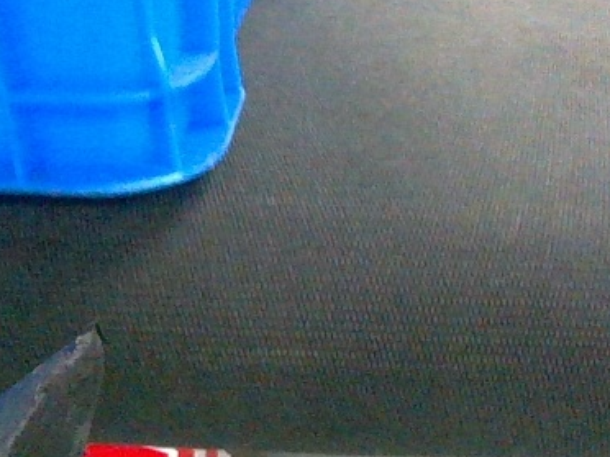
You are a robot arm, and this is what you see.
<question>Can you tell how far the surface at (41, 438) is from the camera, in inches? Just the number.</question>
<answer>3.2</answer>
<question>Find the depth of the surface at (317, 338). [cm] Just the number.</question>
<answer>17.7</answer>
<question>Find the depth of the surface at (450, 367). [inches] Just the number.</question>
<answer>7.0</answer>
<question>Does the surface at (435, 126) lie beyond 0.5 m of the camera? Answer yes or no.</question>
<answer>No.</answer>
